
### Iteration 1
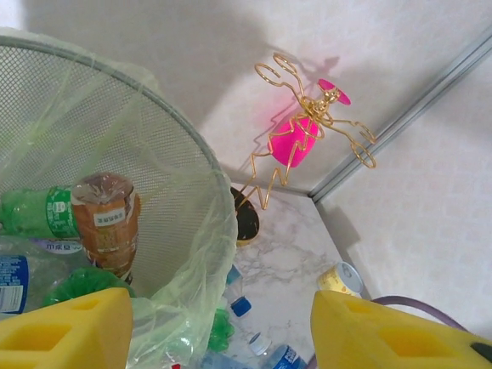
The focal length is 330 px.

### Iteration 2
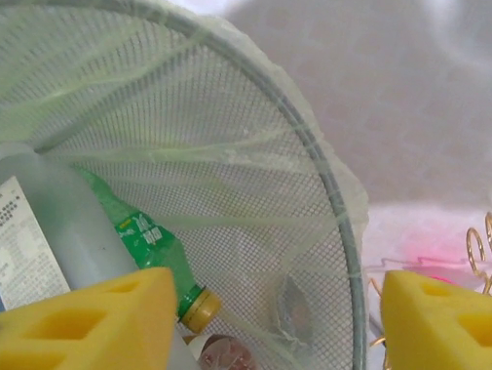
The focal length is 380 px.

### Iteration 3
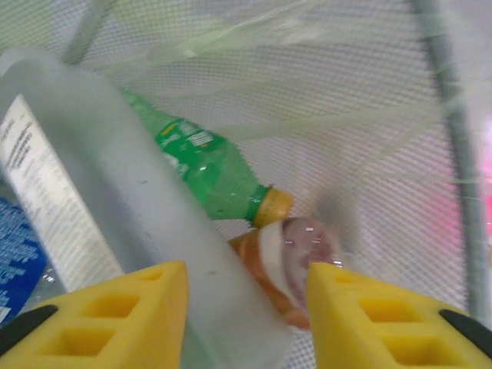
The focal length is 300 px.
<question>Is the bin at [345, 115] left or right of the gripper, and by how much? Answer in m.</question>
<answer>0.050 m to the right</answer>
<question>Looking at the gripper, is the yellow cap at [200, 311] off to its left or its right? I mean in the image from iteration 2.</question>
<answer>left</answer>
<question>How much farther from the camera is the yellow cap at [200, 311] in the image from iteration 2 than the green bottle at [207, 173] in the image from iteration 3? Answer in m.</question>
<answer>0.060 m</answer>
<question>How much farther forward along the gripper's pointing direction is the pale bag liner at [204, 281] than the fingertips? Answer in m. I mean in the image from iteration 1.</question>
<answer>0.099 m</answer>
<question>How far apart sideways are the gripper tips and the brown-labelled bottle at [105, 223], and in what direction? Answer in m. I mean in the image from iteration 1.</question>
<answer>0.108 m to the left</answer>
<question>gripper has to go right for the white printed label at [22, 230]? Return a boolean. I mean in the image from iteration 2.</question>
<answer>false</answer>
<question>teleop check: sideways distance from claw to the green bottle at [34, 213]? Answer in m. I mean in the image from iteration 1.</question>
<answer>0.206 m to the left</answer>
